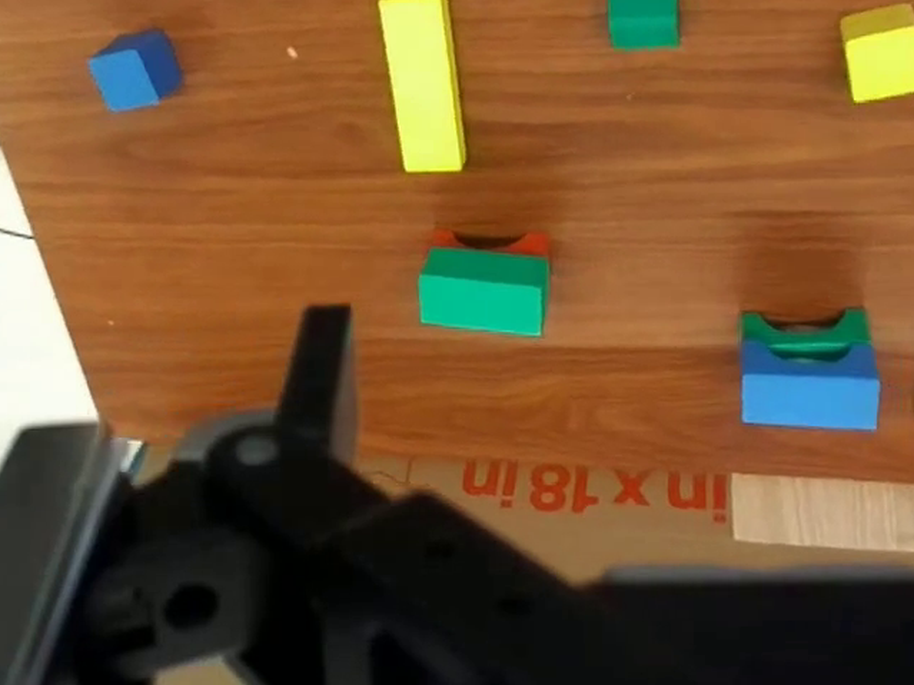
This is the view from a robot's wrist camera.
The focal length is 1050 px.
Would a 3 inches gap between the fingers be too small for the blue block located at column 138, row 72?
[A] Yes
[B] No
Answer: [B]
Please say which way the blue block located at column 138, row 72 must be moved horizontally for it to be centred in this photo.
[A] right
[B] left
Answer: [A]
